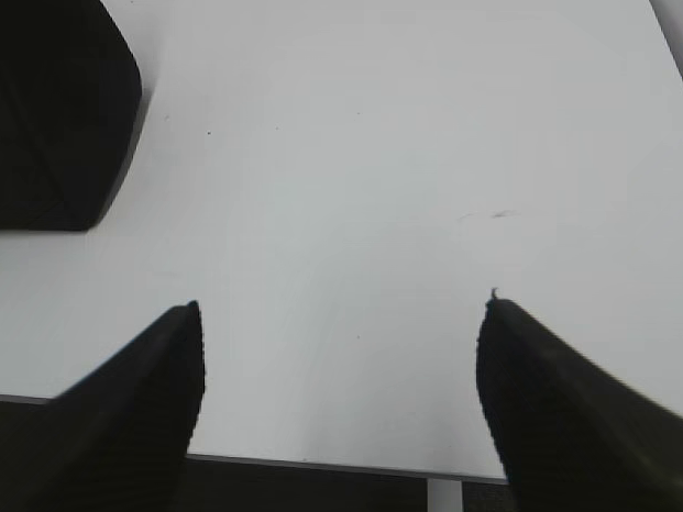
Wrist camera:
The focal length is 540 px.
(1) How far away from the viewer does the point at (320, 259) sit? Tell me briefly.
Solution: The camera sees the point at (320, 259) at a depth of 37.0 centimetres.
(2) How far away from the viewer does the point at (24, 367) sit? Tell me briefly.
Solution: The camera sees the point at (24, 367) at a depth of 33.4 centimetres.
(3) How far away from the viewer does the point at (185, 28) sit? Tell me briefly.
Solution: The camera sees the point at (185, 28) at a depth of 49.8 centimetres.
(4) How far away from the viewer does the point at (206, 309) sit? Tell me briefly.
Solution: The camera sees the point at (206, 309) at a depth of 35.2 centimetres.
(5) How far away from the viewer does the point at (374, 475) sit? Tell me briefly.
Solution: The camera sees the point at (374, 475) at a depth of 33.5 centimetres.
